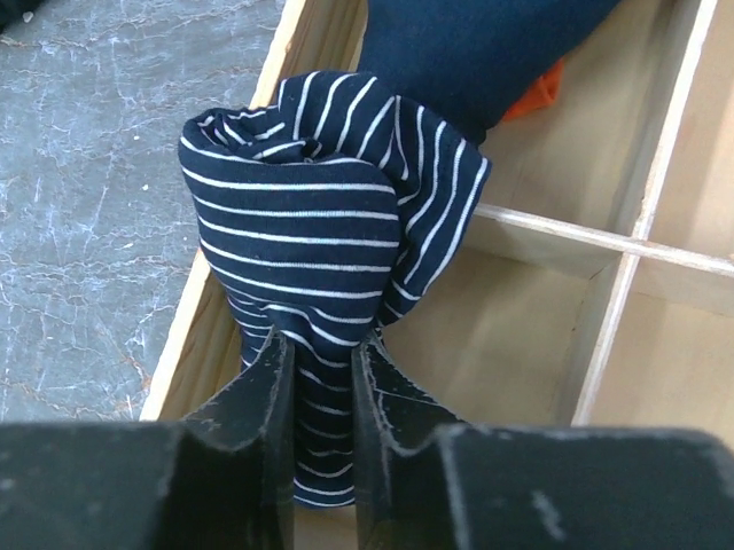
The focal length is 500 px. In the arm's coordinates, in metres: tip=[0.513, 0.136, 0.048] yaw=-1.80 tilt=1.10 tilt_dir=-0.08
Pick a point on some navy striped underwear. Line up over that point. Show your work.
Navy striped underwear: pixel (336, 178)
Spot straight below the gripper: (327, 332)
Error right in the image ≈ 0.014 m
Error up in the image ≈ 0.031 m
Image right, in the arm's axes = (cos(yaw), sin(yaw)) = (cos(-1.80), sin(-1.80)) = (-0.227, -0.974)
Image up, in the arm's axes = (-sin(yaw), cos(yaw)) = (0.974, -0.227)
Move = error right * image right + error up * image up = 0.014 * (-0.227, -0.974) + 0.031 * (0.974, -0.227) = (0.027, -0.021) m
New position = tip + move = (0.513, 0.136) + (0.027, -0.021) = (0.540, 0.115) m
Length of the move = sqrt(0.027^2 + (-0.021)^2) = 0.034 m
Lined up already (within 0.02 m)? 0.034 >= 0.02, so no
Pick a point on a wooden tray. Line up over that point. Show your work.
Wooden tray: pixel (616, 312)
Spot straight below the gripper: (327, 332)
Error right in the image ≈ 0.074 m
Error up in the image ≈ 0.002 m
Image right, in the arm's axes = (cos(yaw), sin(yaw)) = (cos(-1.80), sin(-1.80)) = (-0.227, -0.974)
Image up, in the arm's axes = (-sin(yaw), cos(yaw)) = (0.974, -0.227)
Move = error right * image right + error up * image up = 0.074 * (-0.227, -0.974) + 0.002 * (0.974, -0.227) = (-0.015, -0.073) m
New position = tip + move = (0.513, 0.136) + (-0.015, -0.073) = (0.498, 0.063) m
Length of the move = sqrt((-0.015)^2 + (-0.073)^2) = 0.075 m
Lined up already (within 0.02 m)? 0.075 >= 0.02, so no
